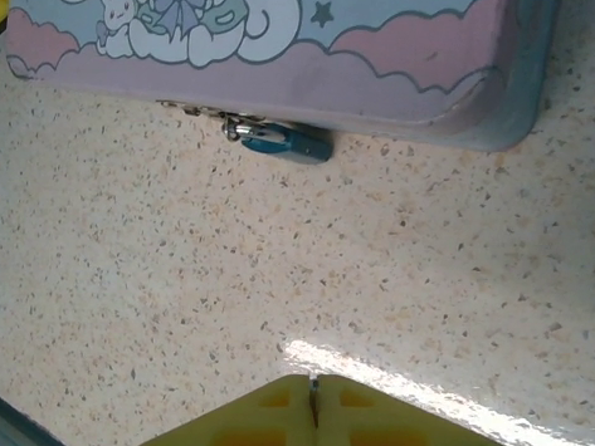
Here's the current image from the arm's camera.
Between the box at (434, 49) and the padlock at (283, 141), the one lying at greater depth is the padlock.
Measured from the camera, the closer of pixel (432, 48) and pixel (340, 309) is pixel (432, 48).
The vector from the box at (434, 49) to the key at (312, 405) has a length of 6.9 centimetres.
The key at (312, 405) lies at roughly 7.7 centimetres from the camera.
The direct distance between the padlock at (283, 141) and pixel (360, 104) works out to 7.2 centimetres.
Weighing pixel (586, 322) against pixel (146, 143) for camera distance, the nearer is pixel (586, 322).
Straight-line distance, pixel (291, 28) to pixel (586, 322): 12.0 centimetres.
